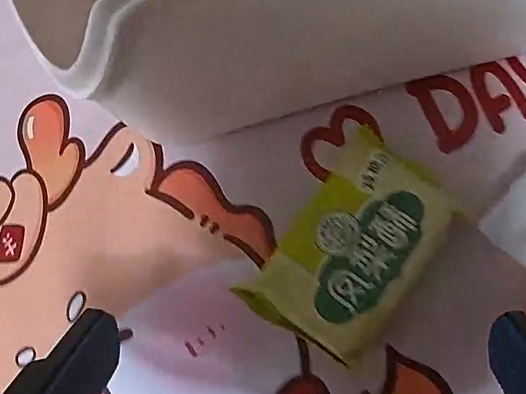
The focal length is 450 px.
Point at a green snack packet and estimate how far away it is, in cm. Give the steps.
Location: (359, 255)
Edge pixels: (291, 331), (415, 164)
Size in pixels = √((415 − 291)² + (331 − 164)²) = 208 px
Physical size ≈ 6.2 cm
Distance from the camera = focal length × physical size / size in pixels = 450 × 6.2 / 208 = 13.4 cm
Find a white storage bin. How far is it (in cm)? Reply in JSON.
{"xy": [373, 9], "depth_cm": 10.3}
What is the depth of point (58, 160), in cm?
15.7
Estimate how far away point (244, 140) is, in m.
0.154
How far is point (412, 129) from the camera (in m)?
0.153
